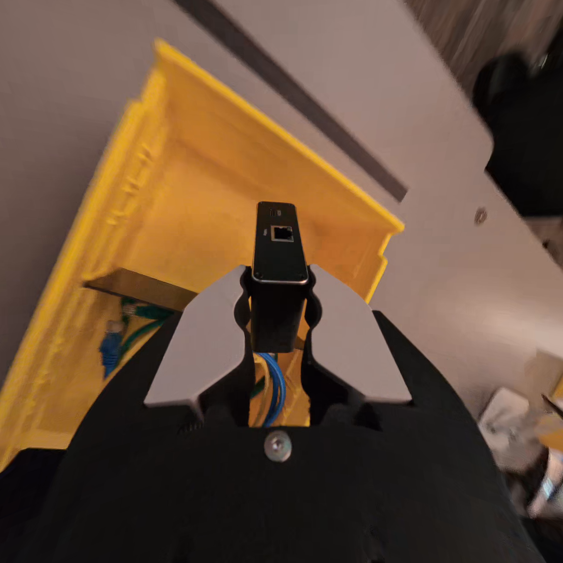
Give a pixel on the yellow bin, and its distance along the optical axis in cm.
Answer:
(213,182), 23.8 cm

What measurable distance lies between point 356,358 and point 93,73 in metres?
0.285

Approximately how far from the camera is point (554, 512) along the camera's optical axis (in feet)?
3.466

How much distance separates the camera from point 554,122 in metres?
0.432

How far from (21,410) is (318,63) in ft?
1.290

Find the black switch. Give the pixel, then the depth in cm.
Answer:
(279, 243), 13.3 cm

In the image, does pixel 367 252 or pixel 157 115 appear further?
pixel 367 252

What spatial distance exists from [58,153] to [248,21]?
20.9 cm

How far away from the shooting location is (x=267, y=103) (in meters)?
0.244

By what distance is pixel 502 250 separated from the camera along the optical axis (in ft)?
1.645

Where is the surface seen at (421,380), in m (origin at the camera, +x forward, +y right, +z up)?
(0.068, 0.040, -0.028)

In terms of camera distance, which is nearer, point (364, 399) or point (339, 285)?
point (364, 399)

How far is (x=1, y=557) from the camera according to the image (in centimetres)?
22.5

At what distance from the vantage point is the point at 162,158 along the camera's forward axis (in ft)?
0.632

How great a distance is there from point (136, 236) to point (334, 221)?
19.6 cm

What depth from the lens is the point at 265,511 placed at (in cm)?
4.2

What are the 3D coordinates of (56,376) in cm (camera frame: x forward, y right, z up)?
(18.1, -17.2, -7.3)

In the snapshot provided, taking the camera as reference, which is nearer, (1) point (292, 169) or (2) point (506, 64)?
(1) point (292, 169)

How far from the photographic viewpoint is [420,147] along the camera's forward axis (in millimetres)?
329
